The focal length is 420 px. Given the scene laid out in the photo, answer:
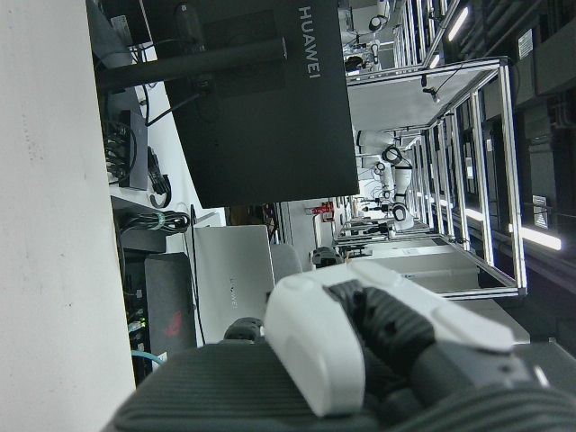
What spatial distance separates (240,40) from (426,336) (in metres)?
0.698

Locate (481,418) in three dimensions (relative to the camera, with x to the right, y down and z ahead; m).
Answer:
(0.030, 0.031, 0.065)

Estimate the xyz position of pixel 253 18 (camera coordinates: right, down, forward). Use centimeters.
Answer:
(-5.8, -32.5, 67.6)

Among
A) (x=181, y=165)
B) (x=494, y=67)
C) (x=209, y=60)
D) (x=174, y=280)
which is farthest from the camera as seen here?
(x=494, y=67)

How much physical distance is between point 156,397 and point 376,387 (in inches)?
1.85

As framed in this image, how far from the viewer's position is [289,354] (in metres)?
0.092

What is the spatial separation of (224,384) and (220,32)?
709 mm

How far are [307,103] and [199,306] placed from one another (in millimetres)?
517

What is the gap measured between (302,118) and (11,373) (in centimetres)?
54.5

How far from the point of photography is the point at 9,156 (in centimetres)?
43.6

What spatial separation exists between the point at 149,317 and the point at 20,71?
443 millimetres

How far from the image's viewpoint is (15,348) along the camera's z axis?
1.386 feet

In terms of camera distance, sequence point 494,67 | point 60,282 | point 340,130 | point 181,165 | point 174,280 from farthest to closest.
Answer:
point 494,67, point 181,165, point 174,280, point 340,130, point 60,282

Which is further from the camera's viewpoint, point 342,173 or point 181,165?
point 181,165

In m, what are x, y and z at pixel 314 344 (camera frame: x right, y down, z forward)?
(0.005, 0.025, 0.083)

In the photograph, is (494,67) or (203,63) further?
(494,67)

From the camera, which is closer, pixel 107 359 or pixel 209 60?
pixel 107 359

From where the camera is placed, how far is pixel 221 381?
0.093 m

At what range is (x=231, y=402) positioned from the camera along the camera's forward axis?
0.286ft

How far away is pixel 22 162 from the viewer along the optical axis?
453 mm

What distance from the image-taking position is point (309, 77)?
27.20 inches

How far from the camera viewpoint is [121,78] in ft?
2.186

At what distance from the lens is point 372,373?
0.297ft
